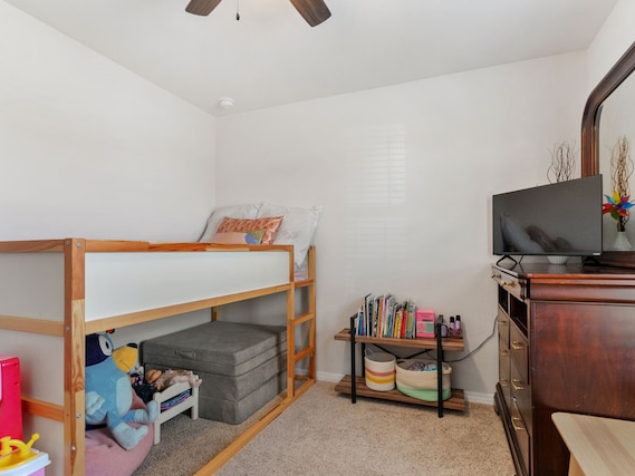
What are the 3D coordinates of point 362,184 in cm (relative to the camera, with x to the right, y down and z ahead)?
(34, -41, 270)

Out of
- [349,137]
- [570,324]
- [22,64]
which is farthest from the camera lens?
[349,137]

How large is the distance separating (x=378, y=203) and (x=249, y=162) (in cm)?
123

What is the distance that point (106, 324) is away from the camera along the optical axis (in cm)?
114

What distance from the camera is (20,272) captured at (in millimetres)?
1138

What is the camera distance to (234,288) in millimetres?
1865

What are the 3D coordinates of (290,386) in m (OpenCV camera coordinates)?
(-0.18, 1.00, 2.37)

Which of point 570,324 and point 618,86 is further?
point 618,86

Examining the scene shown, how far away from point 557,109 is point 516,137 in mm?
277

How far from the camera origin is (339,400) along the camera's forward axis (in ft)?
7.81

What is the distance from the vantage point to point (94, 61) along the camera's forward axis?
7.20 feet

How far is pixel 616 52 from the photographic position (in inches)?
69.8

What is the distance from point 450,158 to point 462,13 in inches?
35.5

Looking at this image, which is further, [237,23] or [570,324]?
[237,23]

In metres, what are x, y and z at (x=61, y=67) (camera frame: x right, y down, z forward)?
(-1.46, -0.98, 2.01)

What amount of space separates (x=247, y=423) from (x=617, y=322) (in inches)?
73.3

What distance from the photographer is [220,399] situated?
2.10 meters

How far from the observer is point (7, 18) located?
69.7 inches

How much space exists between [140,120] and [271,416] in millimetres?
2196

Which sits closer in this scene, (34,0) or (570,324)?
(570,324)

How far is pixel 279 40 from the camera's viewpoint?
2.09 metres

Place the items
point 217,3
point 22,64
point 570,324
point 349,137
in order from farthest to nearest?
point 349,137 > point 22,64 > point 217,3 > point 570,324

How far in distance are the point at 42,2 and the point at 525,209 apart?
2779mm
